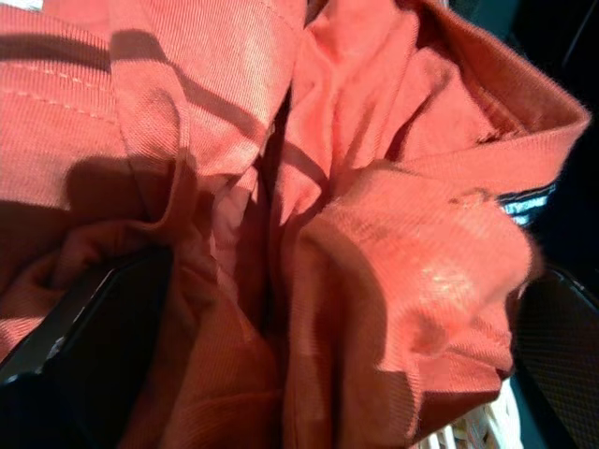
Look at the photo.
How far back from the lens is point (195, 79) (cm)? Digits only.

9.1

Find the depth of point (149, 285). [cm] Digits only.

8.7

What's the depth to the orange-red garment at (356, 215) (cm)? Digits only.

7.0

Camera distance of point (248, 369) (cm)? Digits only.

7.8

Looking at this photo, what's the depth of point (171, 142) (cm)? Digits only.

8.9

